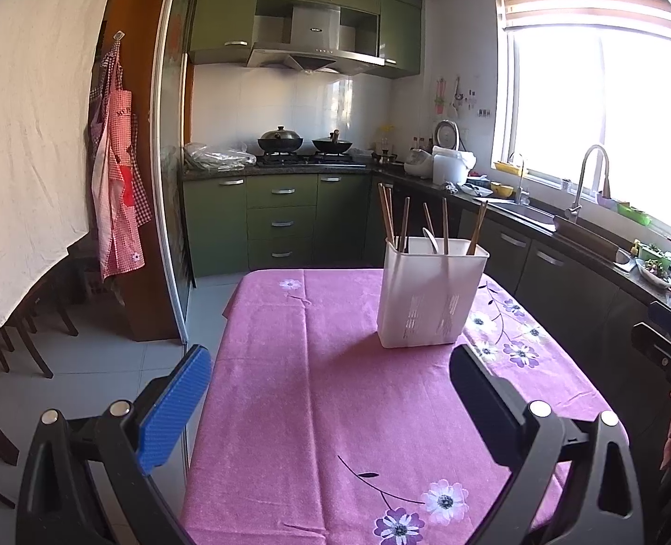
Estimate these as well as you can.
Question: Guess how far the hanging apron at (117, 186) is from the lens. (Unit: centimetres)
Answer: 86.7 cm.

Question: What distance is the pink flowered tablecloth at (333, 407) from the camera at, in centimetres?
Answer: 32.4 cm.

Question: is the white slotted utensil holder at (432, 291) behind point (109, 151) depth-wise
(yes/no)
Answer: No.

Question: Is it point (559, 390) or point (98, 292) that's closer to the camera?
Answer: Point (559, 390).

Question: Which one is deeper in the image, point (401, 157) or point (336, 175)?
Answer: Point (401, 157).

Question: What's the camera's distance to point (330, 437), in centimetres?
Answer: 28.4 cm.

